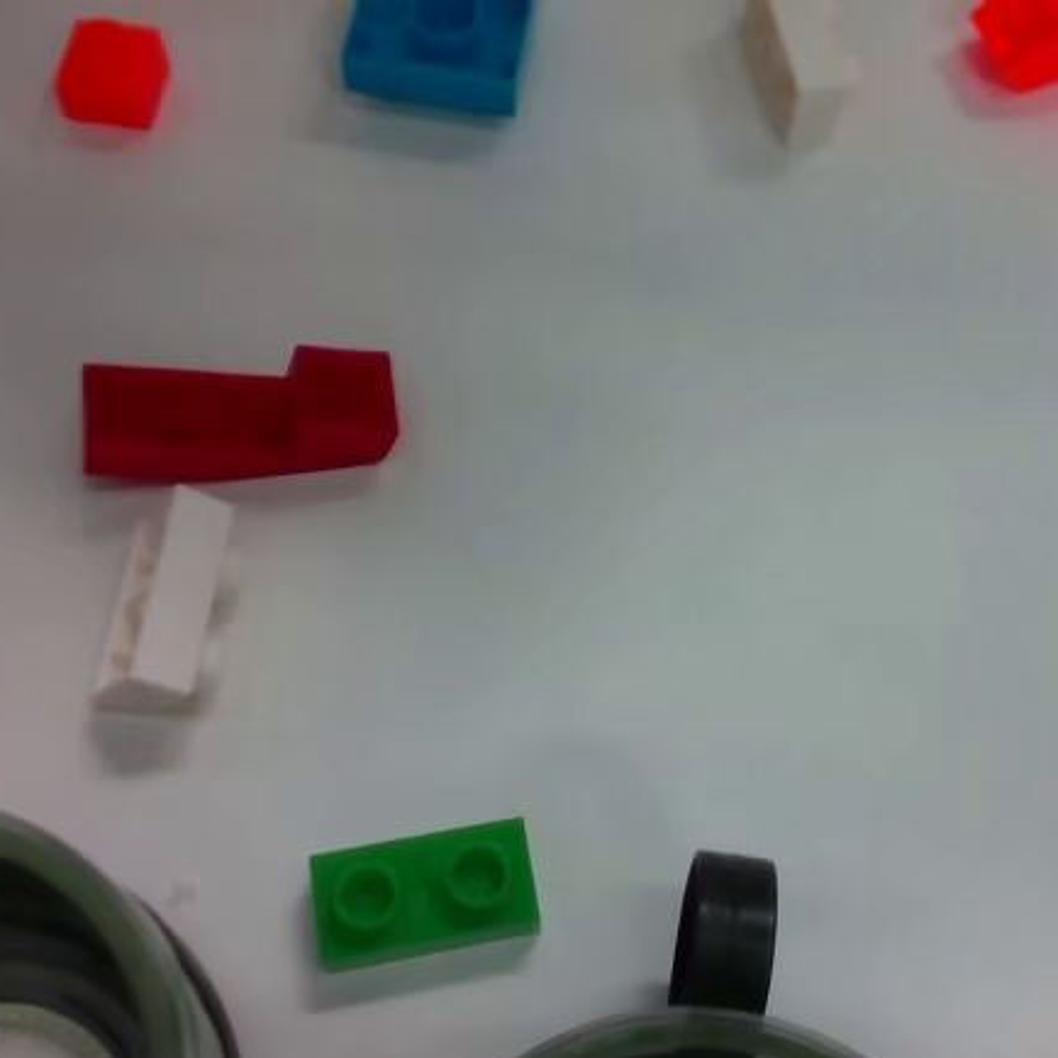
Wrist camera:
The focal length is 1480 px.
One person says the long red block at column 154, row 425 is left of the blue block at column 447, row 54 in the camera view; another says right. Which word did the mistaken person use: right or left?

right

Which way, right or left, would the long red block at column 154, row 425 travel in the picture if someone kicked it straight away from the blue block at column 447, row 54?

left

If a waterline drawn on the image rose steadily from its bottom edge, which of the long red block at column 154, row 425 or the blue block at column 447, row 54 would it reach last?

the blue block

